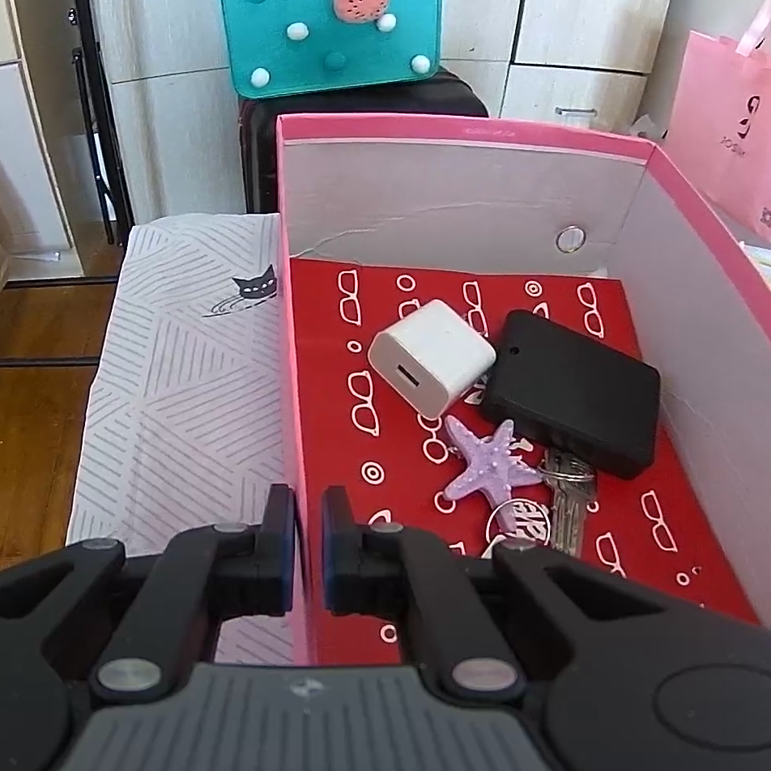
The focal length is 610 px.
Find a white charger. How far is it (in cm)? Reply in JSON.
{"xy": [431, 354], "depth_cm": 25.3}
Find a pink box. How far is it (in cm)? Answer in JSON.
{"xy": [372, 189], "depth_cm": 28.9}
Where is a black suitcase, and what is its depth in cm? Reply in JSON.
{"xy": [440, 95], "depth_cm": 81.2}
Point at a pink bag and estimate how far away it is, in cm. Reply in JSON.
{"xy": [750, 117], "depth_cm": 69.8}
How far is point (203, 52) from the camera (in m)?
0.869
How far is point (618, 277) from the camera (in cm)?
32.2
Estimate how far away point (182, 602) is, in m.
0.074
